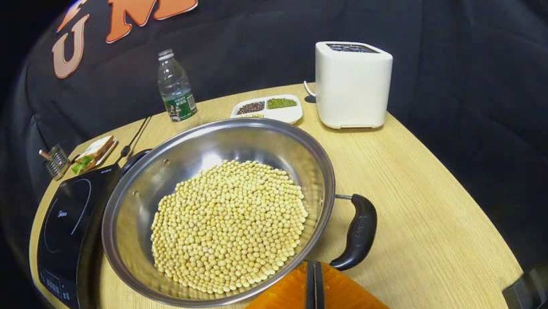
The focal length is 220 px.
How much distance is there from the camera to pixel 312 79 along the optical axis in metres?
0.69

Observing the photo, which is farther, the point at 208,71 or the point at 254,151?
the point at 208,71

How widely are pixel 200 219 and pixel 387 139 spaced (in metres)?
0.33

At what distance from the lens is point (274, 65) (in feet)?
2.17

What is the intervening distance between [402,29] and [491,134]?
1.636 ft

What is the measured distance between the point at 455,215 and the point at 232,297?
0.864 ft

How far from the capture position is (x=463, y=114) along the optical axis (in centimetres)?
49.4

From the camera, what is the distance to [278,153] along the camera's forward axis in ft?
0.93

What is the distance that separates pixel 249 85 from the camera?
70.1cm

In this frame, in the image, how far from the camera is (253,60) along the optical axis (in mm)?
647

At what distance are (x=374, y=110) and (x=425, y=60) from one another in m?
0.52

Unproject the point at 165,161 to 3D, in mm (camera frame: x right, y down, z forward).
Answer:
(-162, 9, 290)

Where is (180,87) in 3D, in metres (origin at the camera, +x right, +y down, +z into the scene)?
(-0.186, -0.147, 0.375)

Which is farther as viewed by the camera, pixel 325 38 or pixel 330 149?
pixel 325 38

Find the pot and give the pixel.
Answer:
[216, 207]

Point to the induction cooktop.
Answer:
(64, 225)

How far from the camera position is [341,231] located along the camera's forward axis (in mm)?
212

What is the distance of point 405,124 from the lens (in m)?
0.76

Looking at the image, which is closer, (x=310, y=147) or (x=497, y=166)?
(x=310, y=147)
